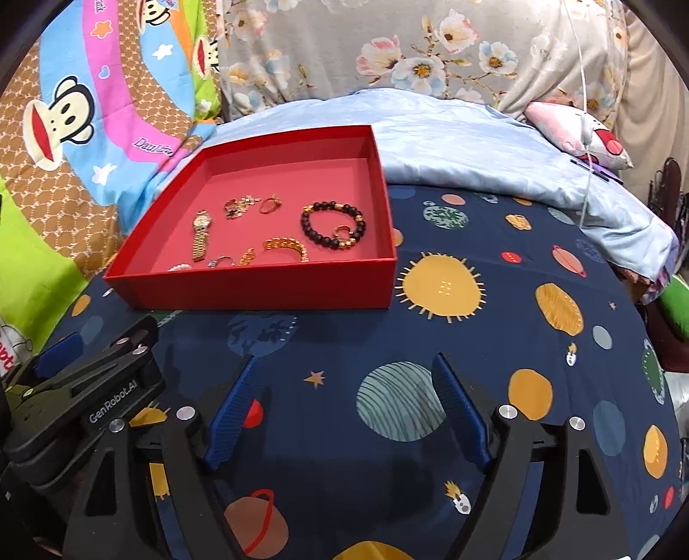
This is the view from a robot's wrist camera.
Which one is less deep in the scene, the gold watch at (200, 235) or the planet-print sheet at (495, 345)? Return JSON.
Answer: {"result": "planet-print sheet"}
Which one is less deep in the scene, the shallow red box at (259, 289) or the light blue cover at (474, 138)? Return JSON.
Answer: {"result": "shallow red box"}
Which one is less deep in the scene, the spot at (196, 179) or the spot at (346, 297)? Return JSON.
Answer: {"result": "spot at (346, 297)"}
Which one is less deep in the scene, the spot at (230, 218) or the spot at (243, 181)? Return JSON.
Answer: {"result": "spot at (230, 218)"}
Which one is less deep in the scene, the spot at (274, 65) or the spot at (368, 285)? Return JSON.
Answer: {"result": "spot at (368, 285)"}
